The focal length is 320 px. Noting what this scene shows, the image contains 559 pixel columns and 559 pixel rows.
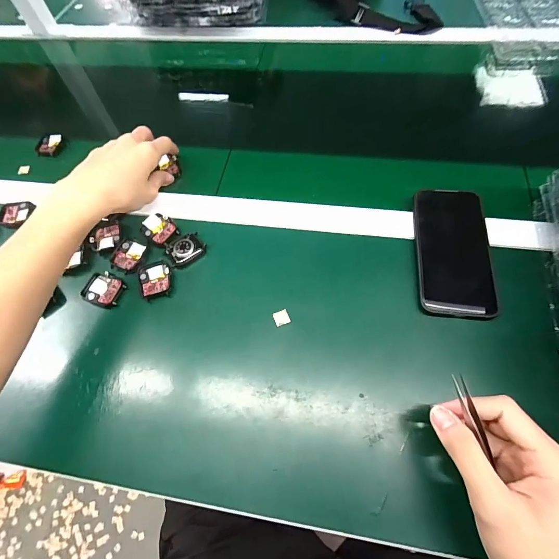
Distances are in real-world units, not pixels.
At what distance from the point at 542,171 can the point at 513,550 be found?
422 millimetres

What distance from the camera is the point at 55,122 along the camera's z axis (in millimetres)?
1277

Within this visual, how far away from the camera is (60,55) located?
72.2cm

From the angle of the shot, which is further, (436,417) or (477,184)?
(477,184)

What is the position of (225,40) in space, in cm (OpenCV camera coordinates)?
(-11.4, -50.6, 67.4)

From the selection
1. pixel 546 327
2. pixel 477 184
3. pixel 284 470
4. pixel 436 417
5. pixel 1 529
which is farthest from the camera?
pixel 1 529

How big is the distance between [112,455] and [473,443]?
31.1 cm

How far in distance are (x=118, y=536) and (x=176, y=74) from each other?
1203 millimetres

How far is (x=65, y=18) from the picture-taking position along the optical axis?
2.396 feet

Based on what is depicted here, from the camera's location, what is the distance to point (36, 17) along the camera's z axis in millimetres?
646

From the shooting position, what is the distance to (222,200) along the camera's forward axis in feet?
1.418

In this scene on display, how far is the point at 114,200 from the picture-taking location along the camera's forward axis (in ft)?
1.138

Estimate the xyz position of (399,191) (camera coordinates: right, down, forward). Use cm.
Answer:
(22.7, -16.6, 60.1)

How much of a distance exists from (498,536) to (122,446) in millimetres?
310

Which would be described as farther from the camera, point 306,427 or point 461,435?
point 306,427

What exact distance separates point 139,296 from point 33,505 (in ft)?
3.305

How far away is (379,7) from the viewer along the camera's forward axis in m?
0.737

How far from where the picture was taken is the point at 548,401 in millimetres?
301

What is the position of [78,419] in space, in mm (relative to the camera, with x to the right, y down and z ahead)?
(-200, 139, 317)

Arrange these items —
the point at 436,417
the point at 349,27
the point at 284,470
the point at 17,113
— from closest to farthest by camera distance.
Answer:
the point at 436,417 < the point at 284,470 < the point at 349,27 < the point at 17,113

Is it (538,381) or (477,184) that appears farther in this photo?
(477,184)

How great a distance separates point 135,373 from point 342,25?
2.414 ft

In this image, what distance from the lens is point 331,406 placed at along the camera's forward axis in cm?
30.9
